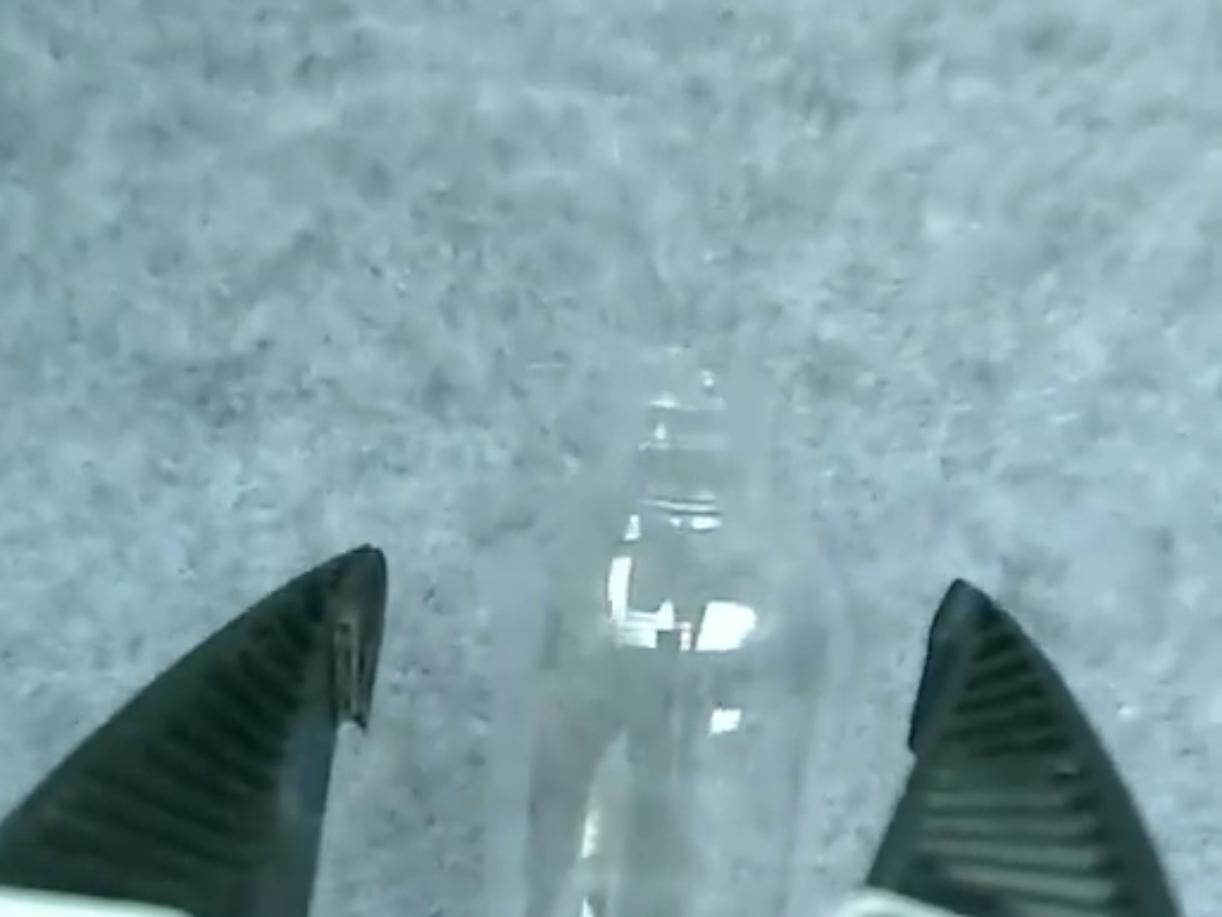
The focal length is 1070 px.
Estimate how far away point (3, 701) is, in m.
0.15
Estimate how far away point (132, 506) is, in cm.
14.4
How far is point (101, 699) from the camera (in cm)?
15.3
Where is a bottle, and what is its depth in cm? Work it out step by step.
Location: (675, 660)
Opposite edges: (497, 648), (845, 658)
Size in the image = √((845 − 497)² + (658 − 648)²) = 348 px
Real size ≈ 4.9 cm
Distance = focal length × real size / size in the image = 1070 × 4.9 / 348 = 15.1 cm
